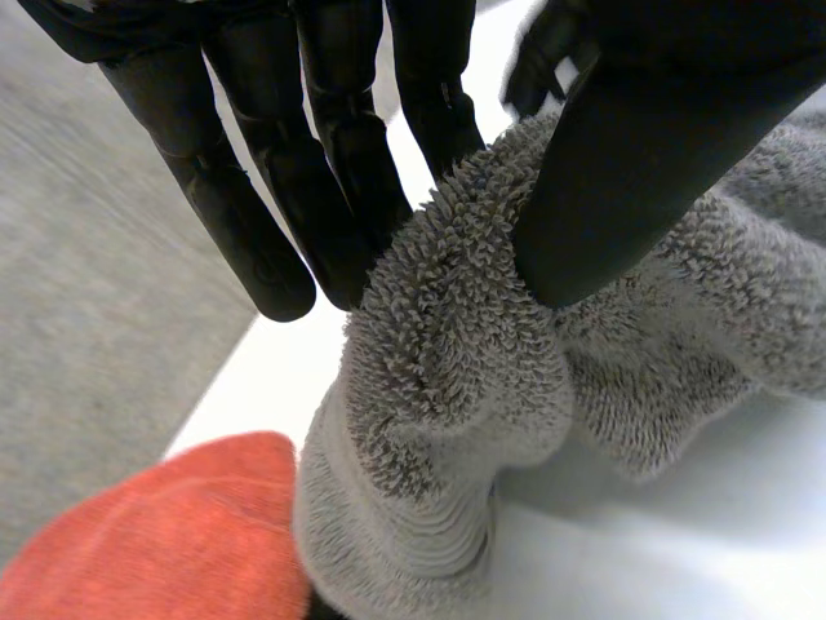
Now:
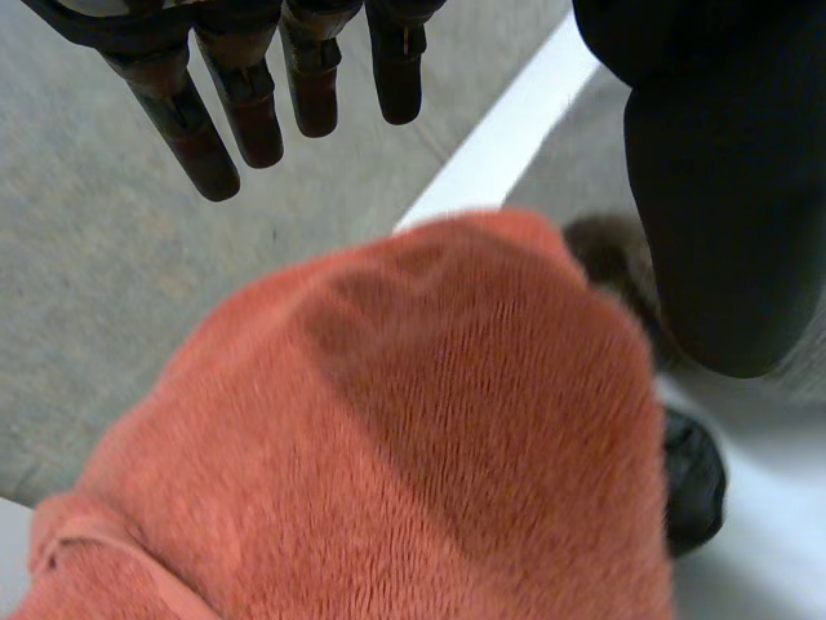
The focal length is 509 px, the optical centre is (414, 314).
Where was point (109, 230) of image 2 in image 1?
out of view
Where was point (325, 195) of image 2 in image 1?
[146, 361]
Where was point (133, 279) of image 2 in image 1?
out of view
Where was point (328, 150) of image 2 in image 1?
[144, 322]
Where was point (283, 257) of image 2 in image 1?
[108, 423]
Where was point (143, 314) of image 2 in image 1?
out of view
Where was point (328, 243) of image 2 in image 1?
[153, 402]
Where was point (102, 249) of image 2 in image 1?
out of view
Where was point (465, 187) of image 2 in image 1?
[271, 342]
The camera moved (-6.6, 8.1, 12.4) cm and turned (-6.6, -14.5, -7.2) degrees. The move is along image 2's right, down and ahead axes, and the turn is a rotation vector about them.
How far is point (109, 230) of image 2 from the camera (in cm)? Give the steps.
Match in image 1: out of view, so can't triangulate
Estimated depth: about 47.3 cm
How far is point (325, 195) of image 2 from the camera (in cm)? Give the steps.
Match in image 1: (146, 361)
Lens distortion: small
Without the rotation = (146, 361) rotated by (6.6, 14.5, 7.2) degrees = (294, 277)
Parallax in y = 277 - 195 = 82 px
Pixels from centre = 277 - 314 = -37 px
Depth = (focal length * move down - pixels from centre * move ahead) / parallax = (509 * 8.1 - (-37) * 12.4) / 82 = (4122.9 - (-458.8)) / 82 = 4581.7 / 82 = 55.9 cm
